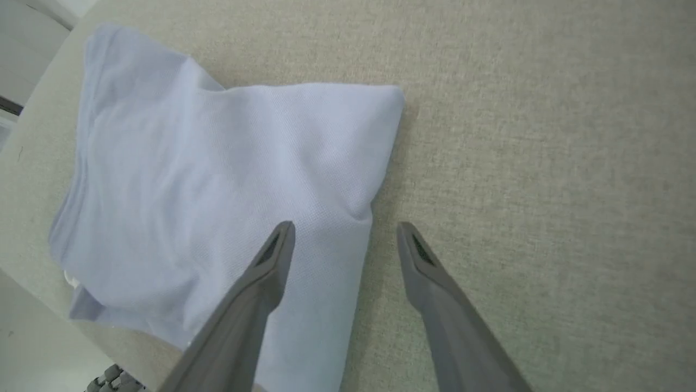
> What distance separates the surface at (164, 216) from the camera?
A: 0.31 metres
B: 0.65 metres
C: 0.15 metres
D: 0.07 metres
C
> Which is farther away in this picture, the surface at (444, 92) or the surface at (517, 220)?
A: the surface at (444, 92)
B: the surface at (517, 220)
A
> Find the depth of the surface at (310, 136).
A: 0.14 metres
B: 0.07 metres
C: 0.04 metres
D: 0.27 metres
A
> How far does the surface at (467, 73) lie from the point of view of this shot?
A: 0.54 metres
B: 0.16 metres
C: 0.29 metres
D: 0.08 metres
B
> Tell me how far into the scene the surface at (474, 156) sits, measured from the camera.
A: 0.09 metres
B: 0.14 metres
B
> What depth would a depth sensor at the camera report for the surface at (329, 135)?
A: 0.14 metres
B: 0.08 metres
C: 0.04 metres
A
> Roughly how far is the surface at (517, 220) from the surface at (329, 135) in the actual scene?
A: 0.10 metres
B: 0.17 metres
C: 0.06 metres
A
